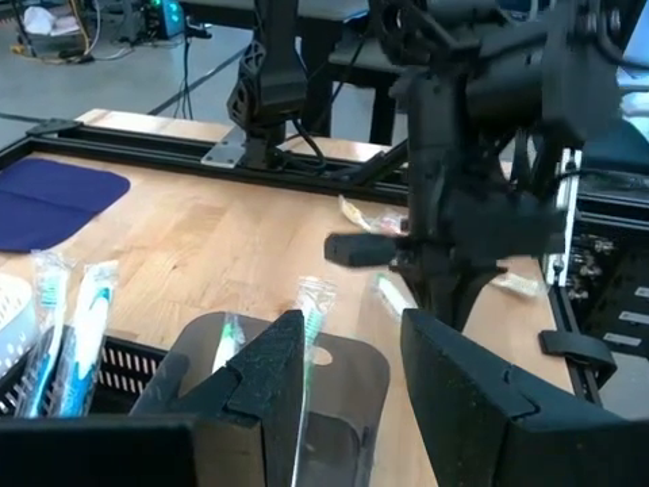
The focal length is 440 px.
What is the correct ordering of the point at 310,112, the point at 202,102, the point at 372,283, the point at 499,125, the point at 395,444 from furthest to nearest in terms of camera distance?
the point at 202,102 > the point at 310,112 > the point at 372,283 > the point at 395,444 > the point at 499,125

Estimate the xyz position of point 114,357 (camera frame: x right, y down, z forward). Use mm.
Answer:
(-155, 84, 315)

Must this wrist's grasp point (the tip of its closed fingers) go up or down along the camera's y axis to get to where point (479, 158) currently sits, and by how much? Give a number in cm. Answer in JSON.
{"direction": "up", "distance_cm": 7.4}

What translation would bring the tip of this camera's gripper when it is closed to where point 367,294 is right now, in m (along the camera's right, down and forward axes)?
(0.036, 0.031, 0.330)

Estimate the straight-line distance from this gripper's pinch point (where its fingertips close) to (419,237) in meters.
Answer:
0.19

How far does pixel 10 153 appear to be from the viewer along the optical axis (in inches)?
23.81

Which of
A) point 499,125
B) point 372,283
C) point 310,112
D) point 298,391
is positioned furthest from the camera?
point 310,112

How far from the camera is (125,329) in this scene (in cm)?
38.5

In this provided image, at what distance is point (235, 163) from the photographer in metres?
0.60

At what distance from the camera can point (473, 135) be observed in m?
0.28

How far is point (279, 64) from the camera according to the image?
1.693 ft

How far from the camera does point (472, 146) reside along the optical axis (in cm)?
28.2

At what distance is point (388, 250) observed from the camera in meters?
0.29

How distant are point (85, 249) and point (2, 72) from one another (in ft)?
13.20

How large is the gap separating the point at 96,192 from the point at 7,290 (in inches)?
10.99

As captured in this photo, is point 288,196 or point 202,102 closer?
point 288,196

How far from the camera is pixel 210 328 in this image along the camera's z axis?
29.4cm

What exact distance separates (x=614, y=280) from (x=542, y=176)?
39.6 cm

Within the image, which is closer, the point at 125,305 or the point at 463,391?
the point at 463,391

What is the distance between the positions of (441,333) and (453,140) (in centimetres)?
21.5

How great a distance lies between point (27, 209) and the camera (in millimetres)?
521

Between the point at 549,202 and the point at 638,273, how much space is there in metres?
0.38

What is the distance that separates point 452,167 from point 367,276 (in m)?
0.20

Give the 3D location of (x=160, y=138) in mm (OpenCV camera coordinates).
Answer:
(-252, -161, 663)

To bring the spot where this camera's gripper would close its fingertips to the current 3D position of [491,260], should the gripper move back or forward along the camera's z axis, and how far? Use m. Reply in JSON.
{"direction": "forward", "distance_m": 0.165}

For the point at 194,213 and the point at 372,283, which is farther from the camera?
the point at 194,213

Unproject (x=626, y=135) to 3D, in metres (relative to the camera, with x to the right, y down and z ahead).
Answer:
(1.260, -0.449, 1.860)
